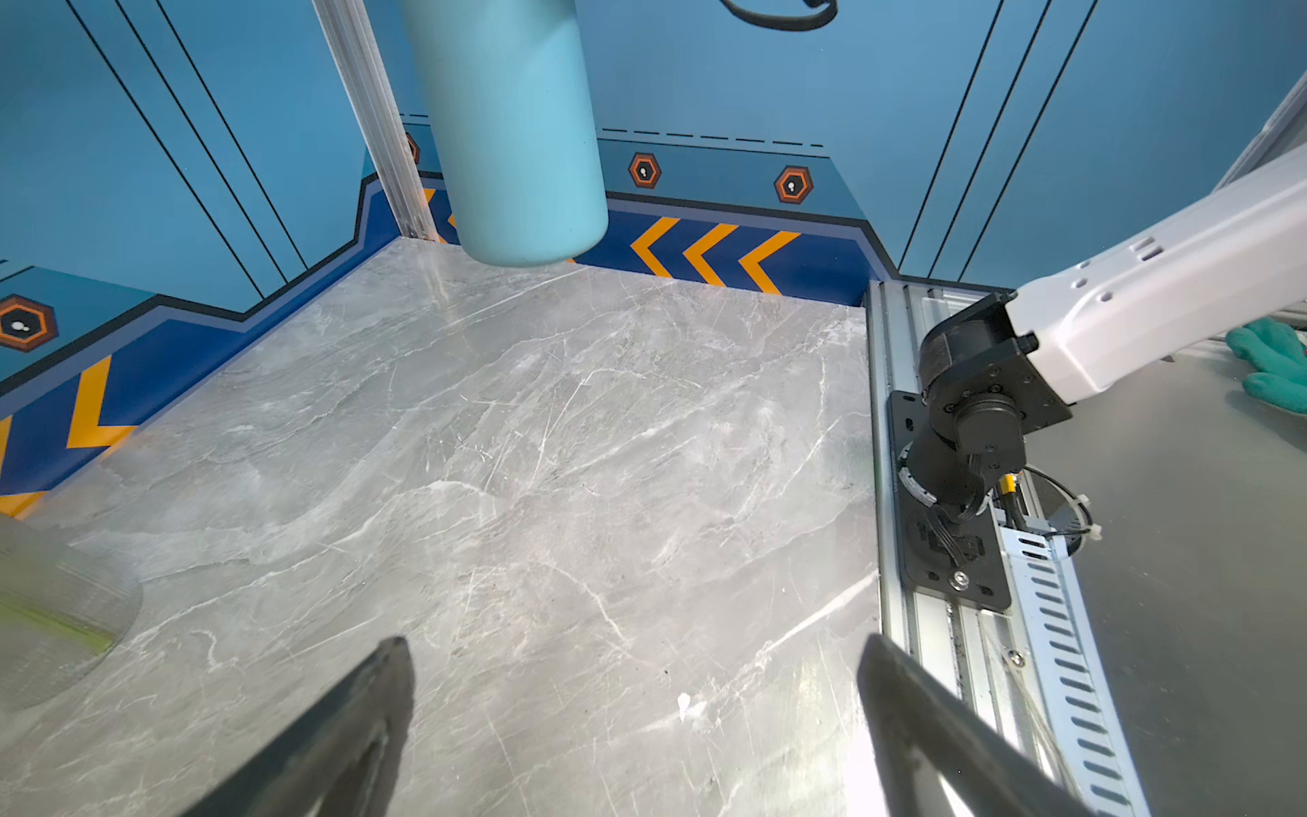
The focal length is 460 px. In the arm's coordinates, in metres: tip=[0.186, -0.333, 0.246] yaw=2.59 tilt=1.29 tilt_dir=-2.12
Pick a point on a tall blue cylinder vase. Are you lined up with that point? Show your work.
Tall blue cylinder vase: at (497, 52)
Where the gripper would land if lowered straight down: below the picture
Offset right in the picture: about -0.059 m
Offset up in the picture: about 0.226 m
Picture right, in the arm's axes = (cos(yaw), sin(yaw)) = (cos(2.59), sin(2.59)) = (-0.852, 0.524)
Picture up, in the arm's axes = (-sin(yaw), cos(yaw)) = (-0.524, -0.852)
Move = offset right * picture right + offset up * picture up = -0.059 * (-0.852, 0.524) + 0.226 * (-0.524, -0.852) = (-0.068, -0.223) m
Target = tip + move = (0.186, -0.333) + (-0.068, -0.223) = (0.118, -0.556) m
Length of the move = sqrt((-0.068)^2 + (-0.223)^2) = 0.233 m
Lined up (within 0.02 m)? 0.233 >= 0.02, so no
